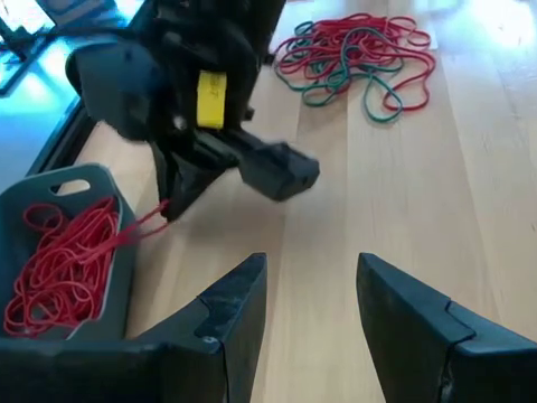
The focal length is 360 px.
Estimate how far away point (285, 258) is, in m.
0.27
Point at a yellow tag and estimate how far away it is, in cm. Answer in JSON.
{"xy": [213, 80], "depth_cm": 20.7}
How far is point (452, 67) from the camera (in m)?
0.35
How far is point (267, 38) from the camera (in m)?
0.22
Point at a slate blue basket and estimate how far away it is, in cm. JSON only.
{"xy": [3, 245], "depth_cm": 28.1}
